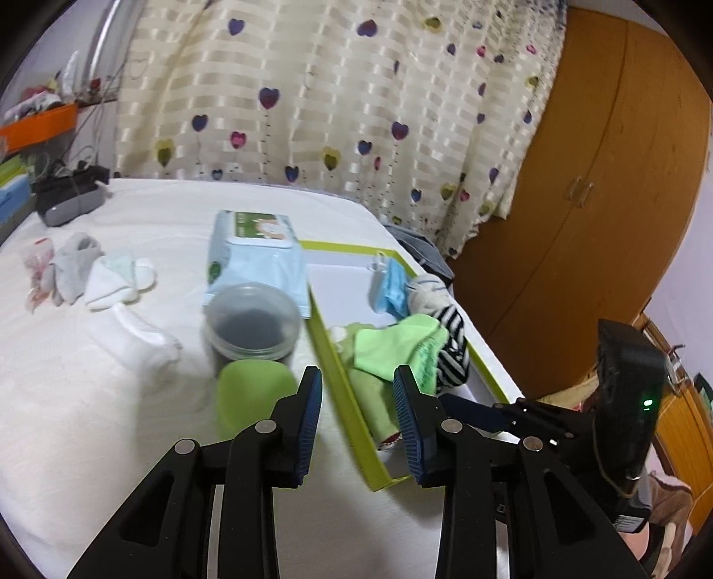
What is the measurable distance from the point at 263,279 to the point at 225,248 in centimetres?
4.6

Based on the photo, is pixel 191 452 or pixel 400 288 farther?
pixel 400 288

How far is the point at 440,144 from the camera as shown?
79.3 cm

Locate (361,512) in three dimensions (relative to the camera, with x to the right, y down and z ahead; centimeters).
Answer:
(0.4, 14.3, 14.6)

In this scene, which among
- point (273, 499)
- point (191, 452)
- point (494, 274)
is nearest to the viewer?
point (191, 452)

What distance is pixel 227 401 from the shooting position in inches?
4.96

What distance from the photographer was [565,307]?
725 millimetres

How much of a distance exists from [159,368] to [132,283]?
9.5cm

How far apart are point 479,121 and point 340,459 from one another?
1070 millimetres

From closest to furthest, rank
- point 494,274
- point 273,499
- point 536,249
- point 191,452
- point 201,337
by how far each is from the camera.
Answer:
point 191,452 → point 273,499 → point 201,337 → point 536,249 → point 494,274

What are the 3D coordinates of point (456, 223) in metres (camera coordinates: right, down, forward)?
(0.396, -0.310, 0.994)

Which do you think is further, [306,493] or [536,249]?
[536,249]

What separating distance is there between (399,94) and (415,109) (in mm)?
74

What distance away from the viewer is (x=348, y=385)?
19.0 centimetres

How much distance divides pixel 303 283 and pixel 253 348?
9.6 cm

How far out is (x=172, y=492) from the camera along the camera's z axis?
0.045m

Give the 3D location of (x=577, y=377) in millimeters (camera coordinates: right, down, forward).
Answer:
(742, 252, 671)

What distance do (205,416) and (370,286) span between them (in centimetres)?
25.0

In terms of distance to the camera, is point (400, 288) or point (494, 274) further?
point (494, 274)

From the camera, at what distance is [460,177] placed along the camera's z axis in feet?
3.003

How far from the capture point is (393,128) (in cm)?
75.7

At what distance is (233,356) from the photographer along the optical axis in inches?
6.07

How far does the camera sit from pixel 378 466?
0.153 metres
